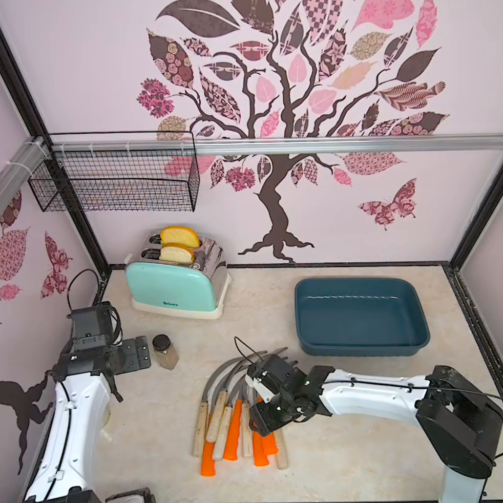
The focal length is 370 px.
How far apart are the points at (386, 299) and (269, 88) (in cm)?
67.5
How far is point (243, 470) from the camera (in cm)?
83.5
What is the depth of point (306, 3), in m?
0.74
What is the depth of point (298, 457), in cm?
85.0
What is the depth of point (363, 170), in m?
1.03
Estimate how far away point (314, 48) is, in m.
0.80
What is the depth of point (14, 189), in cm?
79.4
